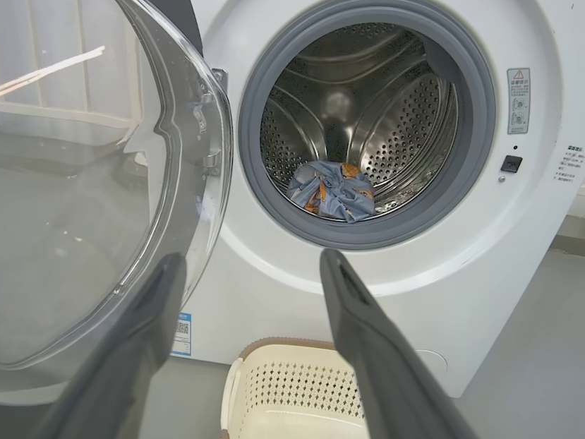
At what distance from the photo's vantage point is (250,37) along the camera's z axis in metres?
0.362

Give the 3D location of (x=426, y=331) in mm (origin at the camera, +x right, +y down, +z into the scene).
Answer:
(204, 171, 553)

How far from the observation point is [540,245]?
1.555 feet

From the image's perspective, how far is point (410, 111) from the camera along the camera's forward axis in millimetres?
658

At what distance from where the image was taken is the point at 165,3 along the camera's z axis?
248 mm

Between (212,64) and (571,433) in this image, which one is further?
(571,433)

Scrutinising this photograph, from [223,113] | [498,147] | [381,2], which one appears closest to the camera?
[223,113]

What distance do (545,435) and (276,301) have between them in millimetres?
511

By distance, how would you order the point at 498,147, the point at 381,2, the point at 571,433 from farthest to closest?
the point at 571,433 → the point at 498,147 → the point at 381,2

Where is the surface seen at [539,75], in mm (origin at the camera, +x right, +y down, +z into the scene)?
(271, -159, 384)

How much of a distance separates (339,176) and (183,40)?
15.92 inches

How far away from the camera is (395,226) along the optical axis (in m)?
0.493

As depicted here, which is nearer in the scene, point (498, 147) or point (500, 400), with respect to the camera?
point (498, 147)

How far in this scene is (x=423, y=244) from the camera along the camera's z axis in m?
0.499

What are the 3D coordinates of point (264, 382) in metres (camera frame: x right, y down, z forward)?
(-0.045, 0.254, 0.546)

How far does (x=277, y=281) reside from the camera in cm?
50.9

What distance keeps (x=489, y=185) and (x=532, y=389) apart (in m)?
0.481

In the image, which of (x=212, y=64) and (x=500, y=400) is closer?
(x=212, y=64)

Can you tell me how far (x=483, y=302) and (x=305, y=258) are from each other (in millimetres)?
264

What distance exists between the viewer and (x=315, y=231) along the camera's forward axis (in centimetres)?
50.0

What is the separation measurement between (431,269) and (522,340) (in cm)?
47.6

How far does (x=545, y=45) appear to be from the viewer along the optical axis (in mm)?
363

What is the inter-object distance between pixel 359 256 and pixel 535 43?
1.064 feet
